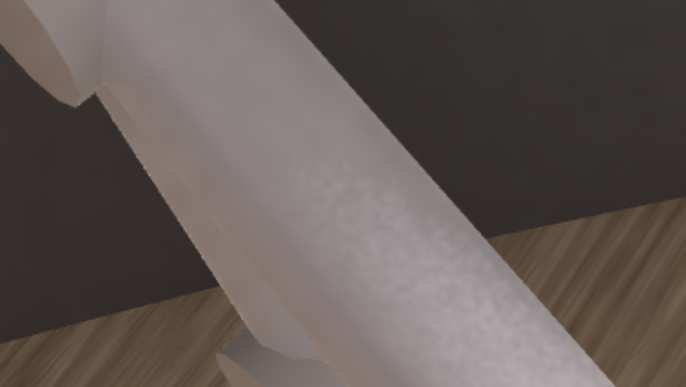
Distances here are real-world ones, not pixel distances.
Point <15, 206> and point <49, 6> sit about 34cm from each other.
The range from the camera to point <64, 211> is 69cm.
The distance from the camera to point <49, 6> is 37cm.
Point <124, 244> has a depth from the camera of 73cm.
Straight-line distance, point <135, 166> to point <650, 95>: 30cm.
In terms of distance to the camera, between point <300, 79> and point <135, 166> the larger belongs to point <135, 166>.
